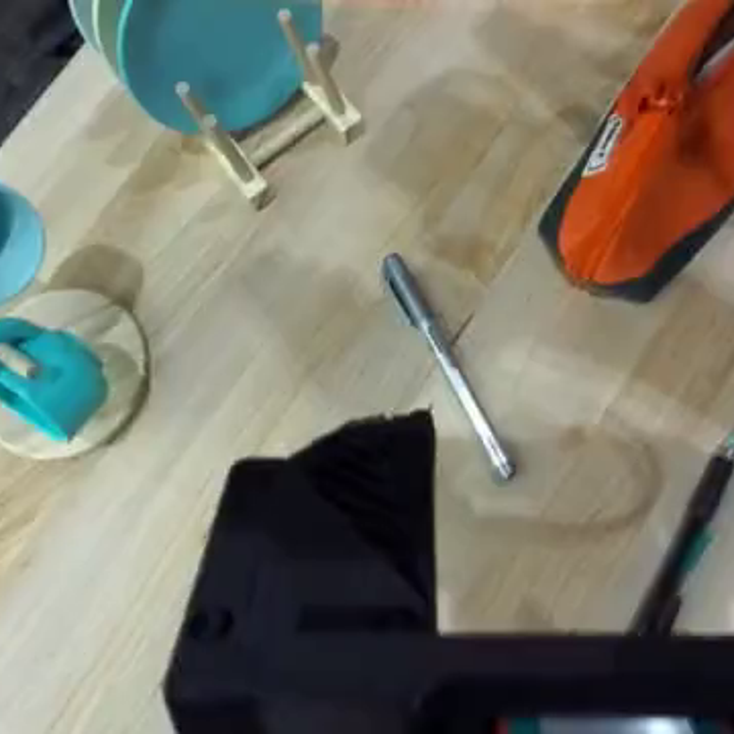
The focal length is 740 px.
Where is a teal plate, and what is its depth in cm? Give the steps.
Pixel: (208, 43)
Endpoints: (119, 66), (296, 66)
Span in the image = 296 - 119 = 177 px
Actual span ≈ 10.0 cm
Distance = focal length × actual span / span in the image = 740 × 10.0 / 177 = 41.8 cm
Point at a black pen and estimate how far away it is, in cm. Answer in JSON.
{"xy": [657, 612], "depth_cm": 36.8}
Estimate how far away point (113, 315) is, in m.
0.43
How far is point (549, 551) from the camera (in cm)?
38.5
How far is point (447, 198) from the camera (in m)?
0.43
